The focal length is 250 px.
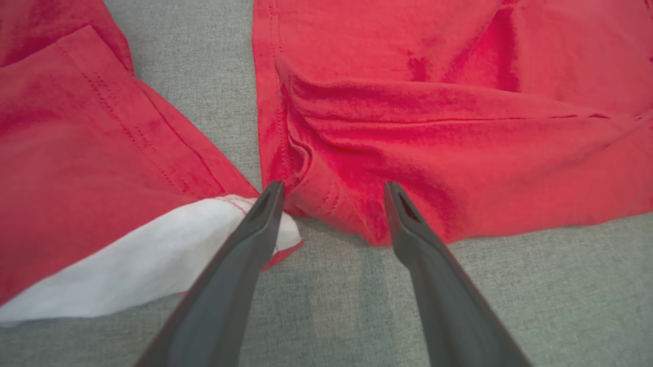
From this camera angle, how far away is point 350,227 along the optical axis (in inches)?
4.62

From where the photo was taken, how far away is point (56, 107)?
0.355 ft

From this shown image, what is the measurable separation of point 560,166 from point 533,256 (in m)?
0.050

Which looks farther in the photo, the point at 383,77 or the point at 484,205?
the point at 383,77

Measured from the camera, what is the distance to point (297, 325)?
0.113 metres

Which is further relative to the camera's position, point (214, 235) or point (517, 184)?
point (517, 184)

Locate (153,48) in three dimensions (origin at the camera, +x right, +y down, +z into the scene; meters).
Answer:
(-0.111, -0.082, 0.154)

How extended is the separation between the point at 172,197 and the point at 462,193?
0.127 metres

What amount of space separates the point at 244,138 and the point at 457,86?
4.59 inches

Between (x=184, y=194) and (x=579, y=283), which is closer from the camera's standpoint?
(x=184, y=194)

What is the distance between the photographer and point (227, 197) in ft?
0.359

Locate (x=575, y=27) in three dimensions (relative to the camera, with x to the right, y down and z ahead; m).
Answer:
(0.193, -0.115, 0.179)

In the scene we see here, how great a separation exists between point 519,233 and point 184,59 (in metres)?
0.219

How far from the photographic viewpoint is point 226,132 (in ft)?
0.451

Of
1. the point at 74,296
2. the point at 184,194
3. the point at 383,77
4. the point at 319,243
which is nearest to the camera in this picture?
the point at 74,296

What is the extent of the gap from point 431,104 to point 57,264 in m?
0.162

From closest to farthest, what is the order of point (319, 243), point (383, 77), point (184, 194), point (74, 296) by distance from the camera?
point (74, 296) → point (184, 194) → point (319, 243) → point (383, 77)

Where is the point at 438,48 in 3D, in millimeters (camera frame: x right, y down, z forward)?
(71, -80, 155)

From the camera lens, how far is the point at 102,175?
0.302 ft

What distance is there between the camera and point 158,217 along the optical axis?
0.289 feet

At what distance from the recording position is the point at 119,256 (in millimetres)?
81

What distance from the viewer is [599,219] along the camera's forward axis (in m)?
0.132

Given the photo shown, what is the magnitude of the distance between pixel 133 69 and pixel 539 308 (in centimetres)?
25.9
